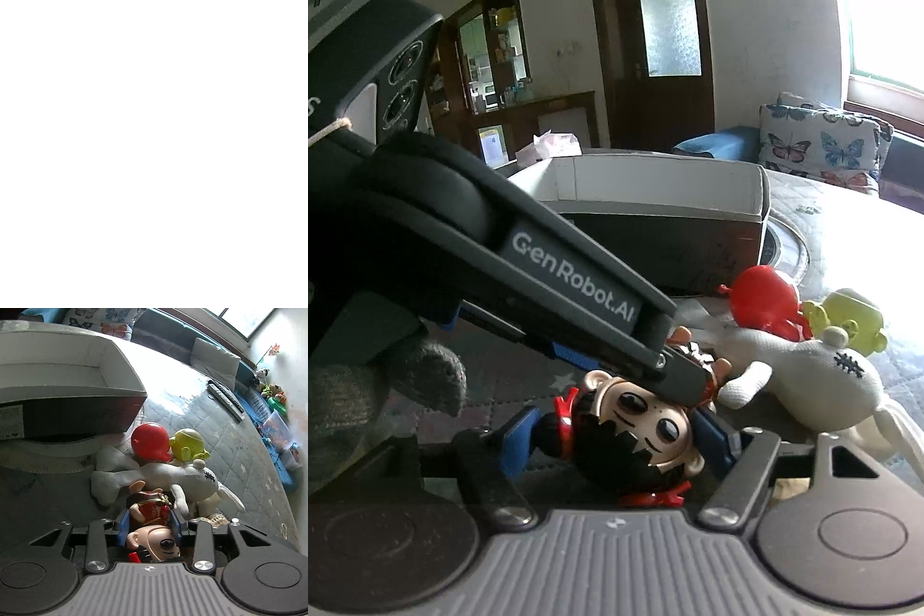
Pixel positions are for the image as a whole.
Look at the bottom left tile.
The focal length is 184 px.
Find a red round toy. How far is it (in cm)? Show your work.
Pixel: (150, 440)
Edge pixels: (131, 444), (168, 441)
Span in the image = sqrt((168 - 131)^2 + (444 - 441)^2) = 37 px
True span: about 4.8 cm
Distance from the camera = focal length * true span / span in the image = 184 * 4.8 / 37 = 23.9 cm
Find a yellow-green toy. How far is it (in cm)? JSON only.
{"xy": [186, 445], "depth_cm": 24.8}
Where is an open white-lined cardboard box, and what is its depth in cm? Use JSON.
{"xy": [33, 369], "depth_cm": 24.2}
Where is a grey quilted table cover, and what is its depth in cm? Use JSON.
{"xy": [235, 453], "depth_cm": 39.4}
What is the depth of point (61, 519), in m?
0.162
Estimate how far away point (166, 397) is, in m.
0.375
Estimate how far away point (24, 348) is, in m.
0.215
